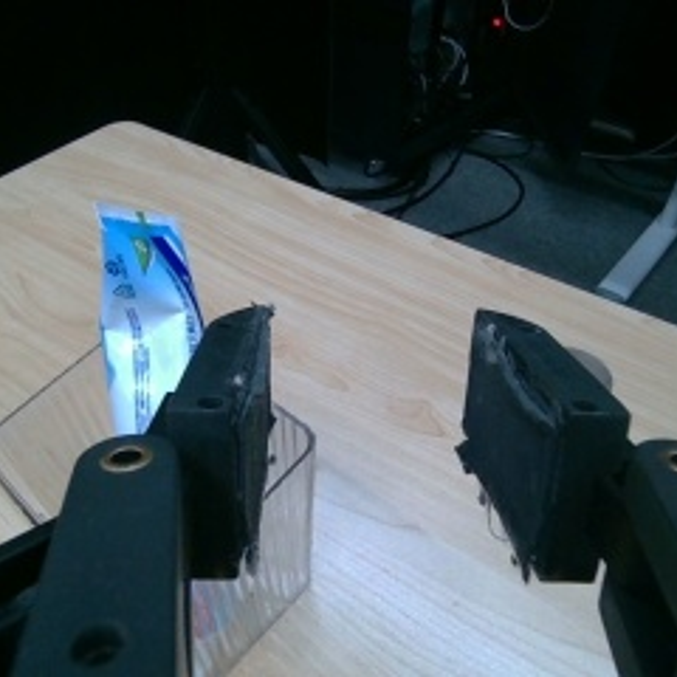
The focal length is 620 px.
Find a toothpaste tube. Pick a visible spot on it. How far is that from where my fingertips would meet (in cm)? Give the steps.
Where the fingertips would meet: at (368, 374), depth ≈ 11.2 cm
Toothpaste tube: at (148, 294), depth ≈ 23.9 cm
Forward = object depth - fingertip depth = 23.9 - 11.2 = 12.7 cm
Right of the fingertips ≈ -7.6 cm
Down from the fingertips ≈ -2.3 cm
Straight-line distance = sqrt(forward^2 + right^2 + down^2) = sqrt(12.7^2 + (-7.6)^2 + (-2.3)^2) = 15.0 cm
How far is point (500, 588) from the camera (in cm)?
29.8
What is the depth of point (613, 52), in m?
1.28
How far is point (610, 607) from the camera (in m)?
0.07
